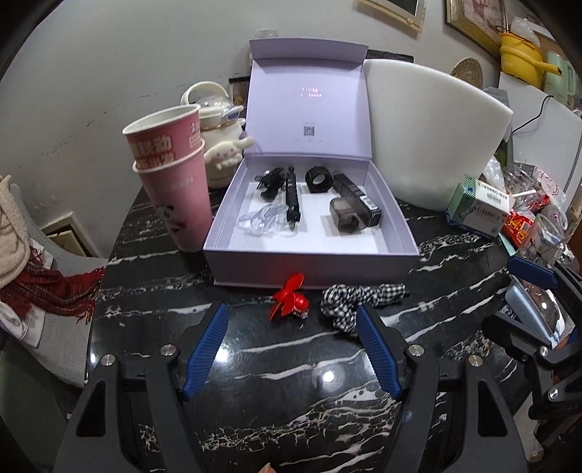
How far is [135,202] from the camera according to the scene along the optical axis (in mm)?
376

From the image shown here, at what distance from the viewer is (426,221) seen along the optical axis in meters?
0.33

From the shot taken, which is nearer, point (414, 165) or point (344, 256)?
point (344, 256)

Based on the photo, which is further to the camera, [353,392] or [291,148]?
[291,148]

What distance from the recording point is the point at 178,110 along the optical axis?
20.2 centimetres

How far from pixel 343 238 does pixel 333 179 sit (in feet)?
0.43

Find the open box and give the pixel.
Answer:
(309, 250)

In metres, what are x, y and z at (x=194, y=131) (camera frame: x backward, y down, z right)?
(-0.185, -0.113, -0.094)

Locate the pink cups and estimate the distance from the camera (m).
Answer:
(170,174), 0.188 m

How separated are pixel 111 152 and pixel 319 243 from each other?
66.1 cm

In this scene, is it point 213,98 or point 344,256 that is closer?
point 344,256

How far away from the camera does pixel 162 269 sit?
0.26 m

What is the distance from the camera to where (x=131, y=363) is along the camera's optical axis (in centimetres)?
6.4

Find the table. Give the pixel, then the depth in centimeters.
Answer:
[291, 381], 17.5 centimeters

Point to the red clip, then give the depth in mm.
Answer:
(288, 302), 206 mm

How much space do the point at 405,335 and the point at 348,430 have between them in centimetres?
11.5

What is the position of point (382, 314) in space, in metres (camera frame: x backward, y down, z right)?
(-0.221, 0.074, 0.100)

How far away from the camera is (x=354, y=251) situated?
0.920 ft

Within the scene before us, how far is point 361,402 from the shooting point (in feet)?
0.52

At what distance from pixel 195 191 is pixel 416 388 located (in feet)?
0.81

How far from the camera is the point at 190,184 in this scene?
0.21 metres
